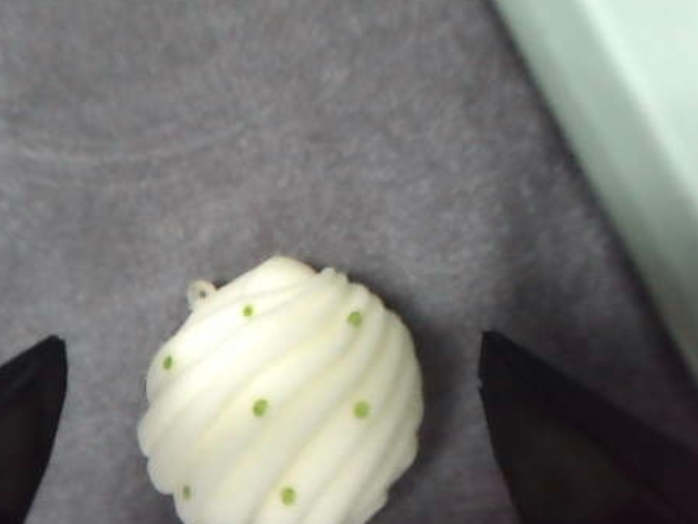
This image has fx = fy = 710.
left/right + up/down from the gripper axis to the ridged bun @ (285, 403)
The alignment correction needed for the ridged bun @ (285, 403) in the gripper's frame is 0.1 centimeters right and 1.0 centimeters down.
